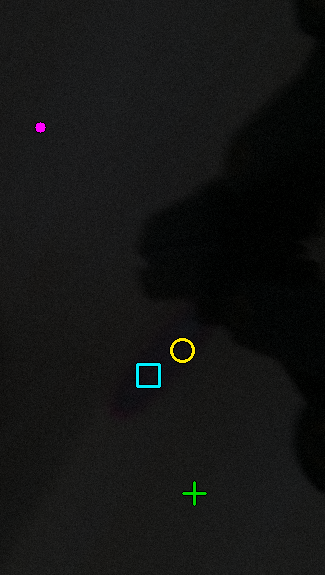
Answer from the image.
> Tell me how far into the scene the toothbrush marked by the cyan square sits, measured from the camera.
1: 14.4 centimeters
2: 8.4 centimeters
1
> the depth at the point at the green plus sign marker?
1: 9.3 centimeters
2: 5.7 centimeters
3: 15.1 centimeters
3
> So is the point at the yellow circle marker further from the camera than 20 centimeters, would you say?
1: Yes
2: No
2
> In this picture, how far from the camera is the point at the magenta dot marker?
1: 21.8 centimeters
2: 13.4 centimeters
2
